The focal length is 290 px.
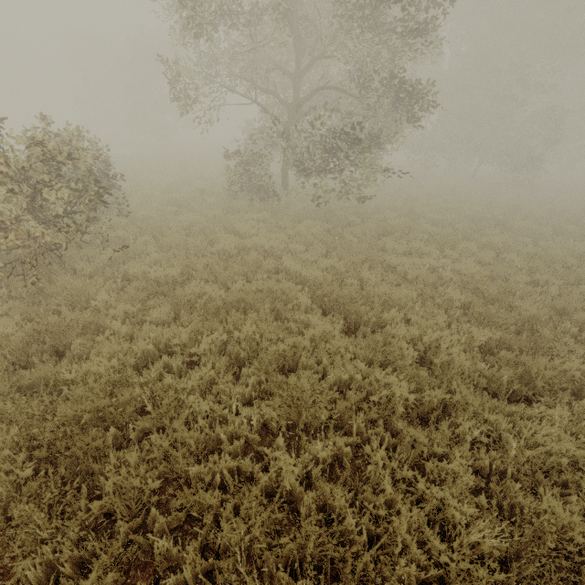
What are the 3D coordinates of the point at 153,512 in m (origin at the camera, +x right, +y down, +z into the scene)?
(-1.31, 2.07, 2.75)

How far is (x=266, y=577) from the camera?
2.56 metres

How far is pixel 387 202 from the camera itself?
598 inches

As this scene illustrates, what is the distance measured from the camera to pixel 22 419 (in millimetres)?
3311

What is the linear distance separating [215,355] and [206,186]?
12.3m

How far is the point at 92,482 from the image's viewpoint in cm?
310

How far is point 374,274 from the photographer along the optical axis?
6.96m

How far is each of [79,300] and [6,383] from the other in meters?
2.20

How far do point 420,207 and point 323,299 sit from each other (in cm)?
1000

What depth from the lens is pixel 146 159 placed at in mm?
22281

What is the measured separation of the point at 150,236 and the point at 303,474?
761 centimetres

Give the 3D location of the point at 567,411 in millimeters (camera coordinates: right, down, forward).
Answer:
(3753, 1630, 3996)

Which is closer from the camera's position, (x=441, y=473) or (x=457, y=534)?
(x=457, y=534)

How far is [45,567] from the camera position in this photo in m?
2.41

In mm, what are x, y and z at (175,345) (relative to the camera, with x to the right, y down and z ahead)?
(-2009, 915, 5004)

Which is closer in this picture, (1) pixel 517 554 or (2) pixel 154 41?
(1) pixel 517 554

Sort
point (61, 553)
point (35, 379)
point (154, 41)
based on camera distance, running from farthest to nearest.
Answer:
point (154, 41) → point (35, 379) → point (61, 553)

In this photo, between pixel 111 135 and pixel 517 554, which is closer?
pixel 517 554

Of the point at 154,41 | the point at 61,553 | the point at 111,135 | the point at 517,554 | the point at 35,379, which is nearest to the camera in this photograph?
the point at 61,553

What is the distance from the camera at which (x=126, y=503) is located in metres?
2.88
